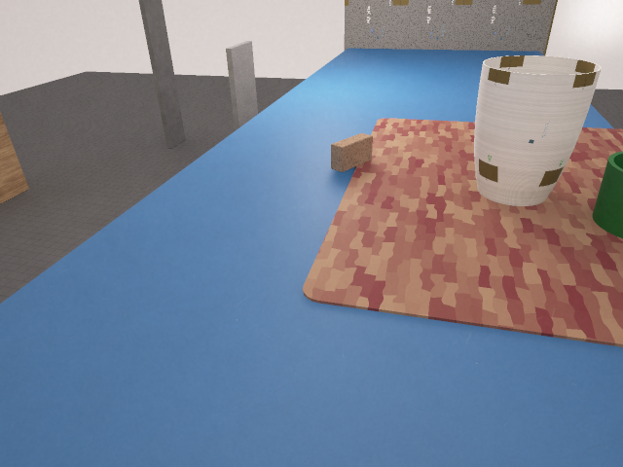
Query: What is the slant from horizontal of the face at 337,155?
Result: 90°.
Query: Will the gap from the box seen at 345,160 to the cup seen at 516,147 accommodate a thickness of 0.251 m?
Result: No.
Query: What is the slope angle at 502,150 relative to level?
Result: 84°.
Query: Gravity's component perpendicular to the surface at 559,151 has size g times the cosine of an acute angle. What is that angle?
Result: 84°.
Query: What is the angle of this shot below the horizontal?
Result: 30°.
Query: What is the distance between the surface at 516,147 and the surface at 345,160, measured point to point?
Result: 0.189 m.
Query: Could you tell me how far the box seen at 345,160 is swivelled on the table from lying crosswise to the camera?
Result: 45°.
